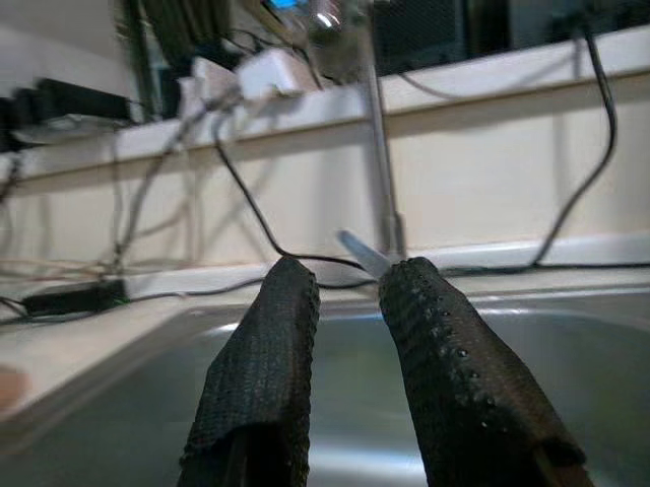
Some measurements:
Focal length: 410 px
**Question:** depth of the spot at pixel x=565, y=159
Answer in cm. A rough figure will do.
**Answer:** 43 cm

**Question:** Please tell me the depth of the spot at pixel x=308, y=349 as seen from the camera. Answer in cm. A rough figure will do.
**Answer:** 7 cm

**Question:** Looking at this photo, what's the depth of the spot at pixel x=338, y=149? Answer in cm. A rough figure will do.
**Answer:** 49 cm

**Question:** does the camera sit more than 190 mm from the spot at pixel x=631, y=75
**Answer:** yes

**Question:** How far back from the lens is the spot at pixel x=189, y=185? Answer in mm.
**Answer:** 545 mm

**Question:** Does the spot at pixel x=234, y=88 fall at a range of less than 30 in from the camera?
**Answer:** yes

